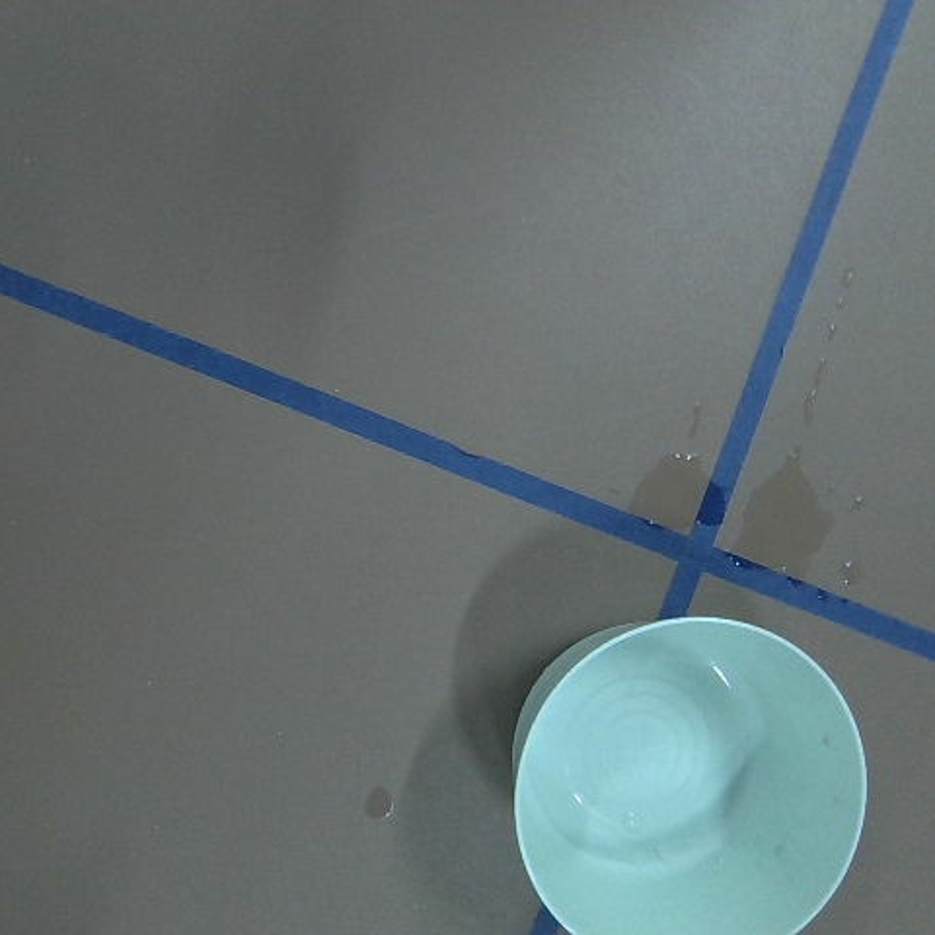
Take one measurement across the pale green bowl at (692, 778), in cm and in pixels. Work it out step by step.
True span ~ 11.6 cm
Edges: (515, 776), (869, 776)
Apparent span = 869 - 515 = 354 px
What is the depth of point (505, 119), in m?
0.329
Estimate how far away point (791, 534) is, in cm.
34.1
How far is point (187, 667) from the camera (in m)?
0.331
